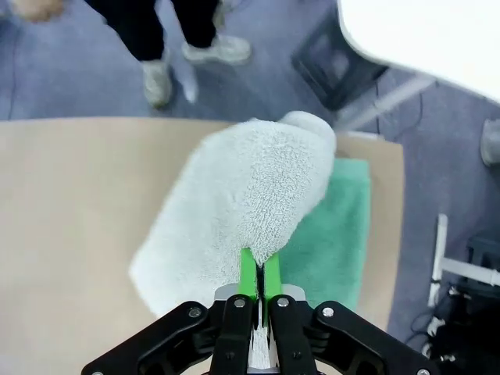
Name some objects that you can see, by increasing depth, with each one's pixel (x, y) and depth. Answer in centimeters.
- green towel: [325, 255]; 26.6 cm
- white table: [453, 42]; 33.5 cm
- white shoe: [157, 80]; 104.9 cm
- white shoe: [226, 49]; 112.7 cm
- black plastic stool: [483, 248]; 113.5 cm
- black plastic stool: [314, 59]; 117.7 cm

